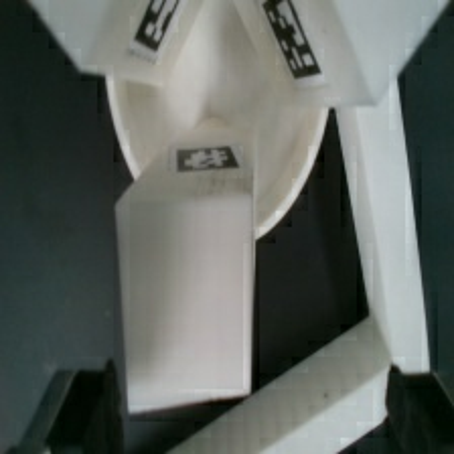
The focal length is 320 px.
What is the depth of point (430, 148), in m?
0.187
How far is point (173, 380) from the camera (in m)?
0.091
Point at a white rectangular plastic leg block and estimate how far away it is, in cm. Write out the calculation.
Position in the image: (187, 244)
Edge pixels: (122, 276), (251, 268)
Apparent size = √((251 - 122)² + (276 - 268)²) = 129 px
True size ≈ 3.4 cm
Depth = focal length · true size / apparent size = 320 · 3.4 / 129 = 8.4 cm
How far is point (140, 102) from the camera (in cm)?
15.8
